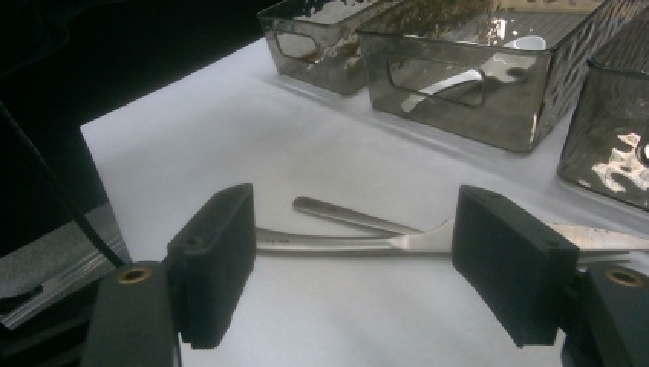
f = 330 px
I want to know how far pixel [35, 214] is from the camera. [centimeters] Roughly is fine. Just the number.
123

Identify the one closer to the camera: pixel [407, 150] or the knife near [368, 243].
knife near [368, 243]

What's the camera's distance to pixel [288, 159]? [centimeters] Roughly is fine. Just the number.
30

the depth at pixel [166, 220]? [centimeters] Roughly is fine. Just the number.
28

